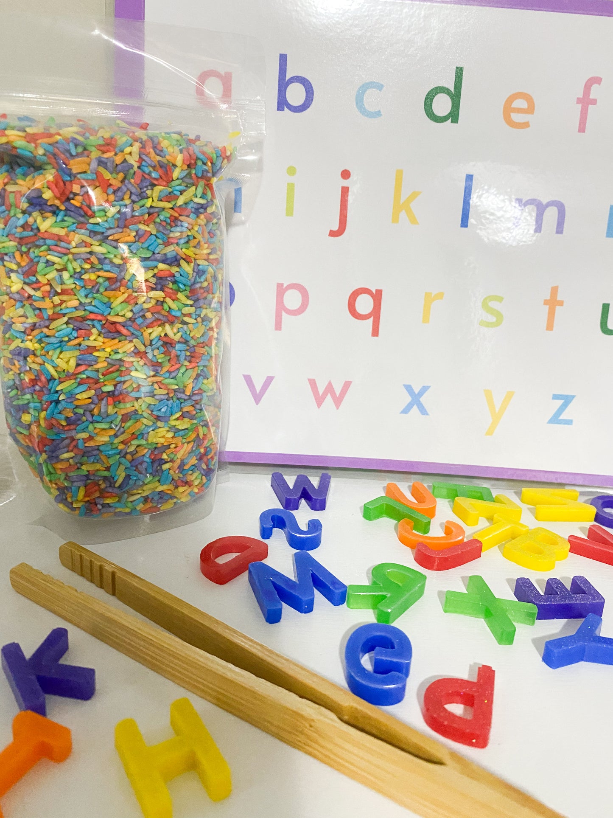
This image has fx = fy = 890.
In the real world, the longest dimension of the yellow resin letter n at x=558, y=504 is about 32mm.
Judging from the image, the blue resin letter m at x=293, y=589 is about 33mm long.
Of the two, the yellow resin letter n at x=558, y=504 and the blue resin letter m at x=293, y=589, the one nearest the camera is the blue resin letter m.
